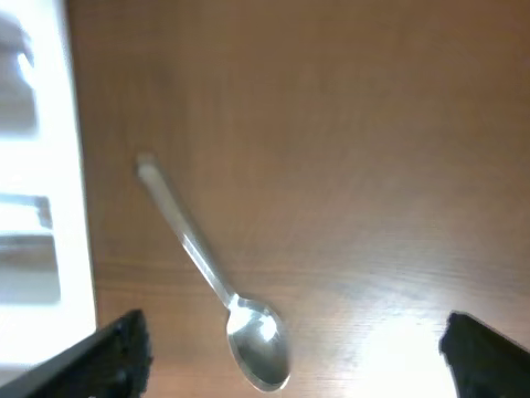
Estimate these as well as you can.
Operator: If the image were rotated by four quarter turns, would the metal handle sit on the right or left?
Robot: Left.
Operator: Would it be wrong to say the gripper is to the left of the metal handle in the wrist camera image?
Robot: Yes.
